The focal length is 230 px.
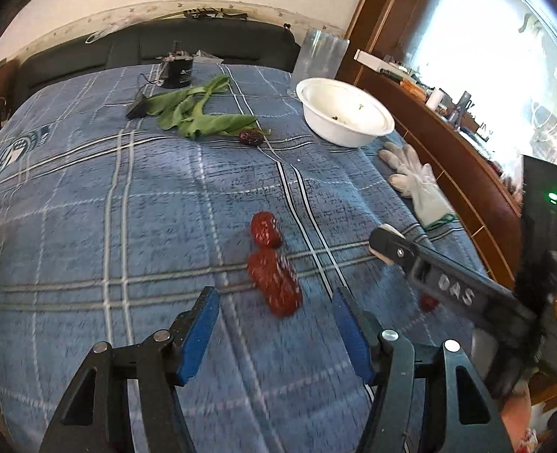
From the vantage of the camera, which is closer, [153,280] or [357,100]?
[153,280]

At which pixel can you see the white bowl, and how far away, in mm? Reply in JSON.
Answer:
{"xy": [346, 113], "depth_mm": 325}

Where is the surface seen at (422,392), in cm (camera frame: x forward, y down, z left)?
(11.8, 13.5, -11.8)

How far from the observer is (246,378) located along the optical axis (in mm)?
108

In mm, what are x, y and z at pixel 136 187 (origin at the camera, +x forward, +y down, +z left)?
(161, -34, 120)

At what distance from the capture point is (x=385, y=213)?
22.9 cm

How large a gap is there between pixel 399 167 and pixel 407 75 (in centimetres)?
74.5

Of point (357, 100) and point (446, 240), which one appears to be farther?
point (357, 100)

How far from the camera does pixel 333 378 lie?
0.389ft

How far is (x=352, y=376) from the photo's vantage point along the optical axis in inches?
4.79

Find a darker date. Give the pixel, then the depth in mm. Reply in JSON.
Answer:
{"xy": [251, 137], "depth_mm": 232}

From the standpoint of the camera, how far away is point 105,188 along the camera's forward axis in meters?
0.15

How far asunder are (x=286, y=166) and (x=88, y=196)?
0.18 metres

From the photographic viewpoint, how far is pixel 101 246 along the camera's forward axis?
12.6cm

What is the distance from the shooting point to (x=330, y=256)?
17.7cm

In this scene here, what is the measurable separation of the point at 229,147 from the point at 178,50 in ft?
3.41

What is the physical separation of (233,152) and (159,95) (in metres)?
0.16

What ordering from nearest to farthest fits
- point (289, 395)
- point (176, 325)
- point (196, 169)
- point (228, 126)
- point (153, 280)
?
point (176, 325), point (289, 395), point (153, 280), point (196, 169), point (228, 126)

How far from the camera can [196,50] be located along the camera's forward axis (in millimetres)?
794

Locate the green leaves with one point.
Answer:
(199, 113)
